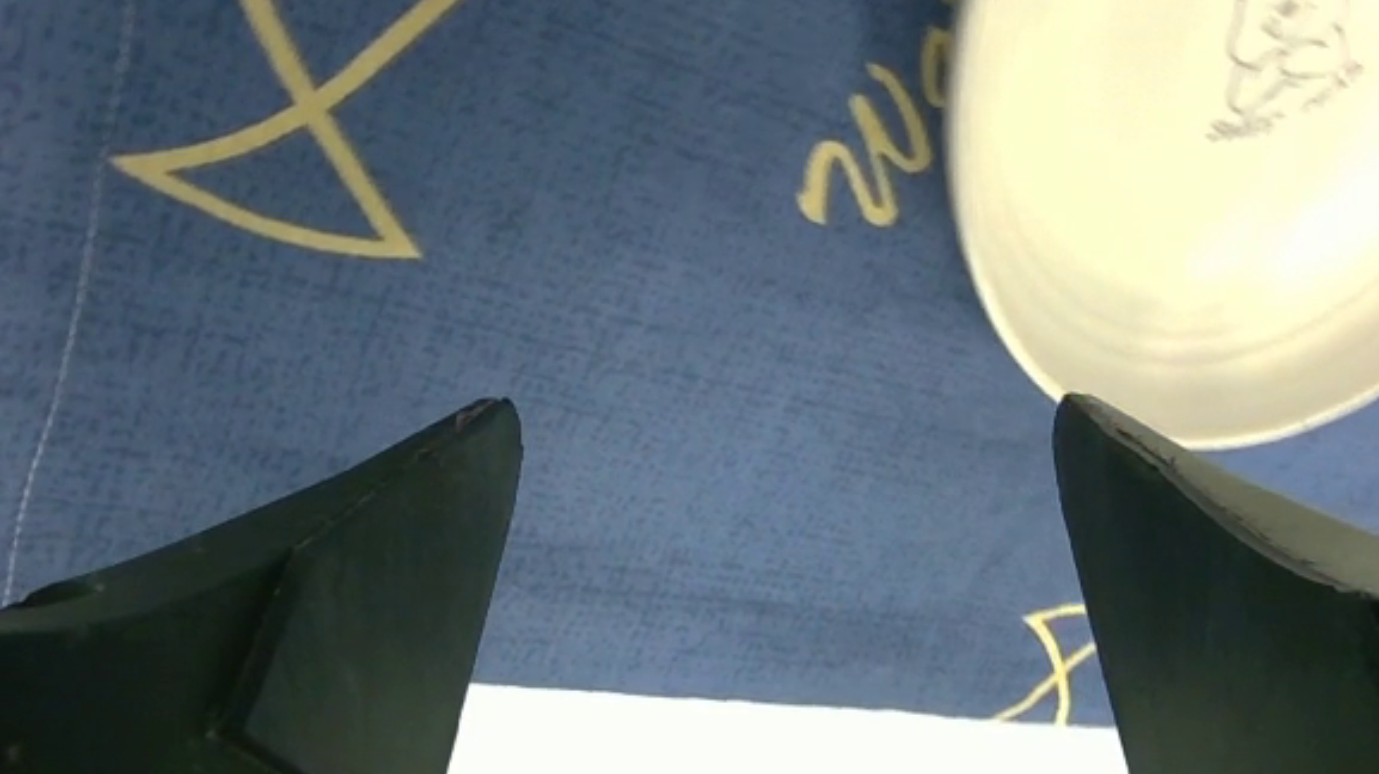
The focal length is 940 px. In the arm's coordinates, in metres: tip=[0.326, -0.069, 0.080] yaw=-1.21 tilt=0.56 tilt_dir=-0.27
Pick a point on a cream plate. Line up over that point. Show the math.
Cream plate: at (1267, 84)
Going straight down, the gripper lands at: (693, 289)
Gap right in the picture ≈ 0.138 m
Gap up in the picture ≈ 0.034 m
Picture right, in the arm's axes = (cos(yaw), sin(yaw)) = (cos(-1.21), sin(-1.21)) = (0.353, -0.936)
Picture up, in the arm's axes = (-sin(yaw), cos(yaw)) = (0.936, 0.353)
Move = gap right × picture right + gap up × picture up = 0.138 × (0.353, -0.936) + 0.034 × (0.936, 0.353) = (0.081, -0.117) m
Goal = tip + move = (0.326, -0.069) + (0.081, -0.117) = (0.407, -0.186) m
Distance to move = √(0.081² + (-0.117)²) = 0.142 m
Lined up before moving (within 0.02 m)? 0.142 ≥ 0.02, so no
